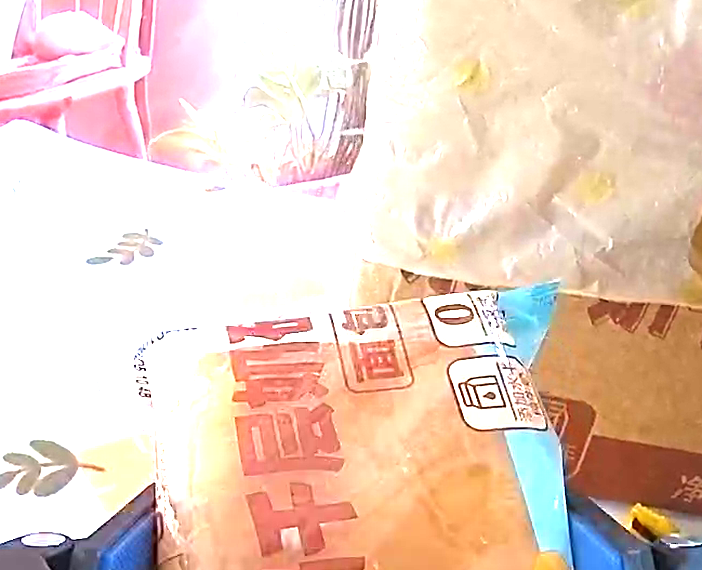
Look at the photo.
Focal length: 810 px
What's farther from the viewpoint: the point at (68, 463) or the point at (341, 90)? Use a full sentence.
In terms of distance to the camera, between the point at (68, 463) and the point at (341, 90) the larger belongs to the point at (341, 90).
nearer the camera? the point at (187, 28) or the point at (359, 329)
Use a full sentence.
Weighing the point at (187, 28) against the point at (359, 329) for camera distance, the nearer is the point at (359, 329).
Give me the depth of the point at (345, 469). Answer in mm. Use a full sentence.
The distance from the camera to the point at (345, 469) comes out to 129 millimetres.
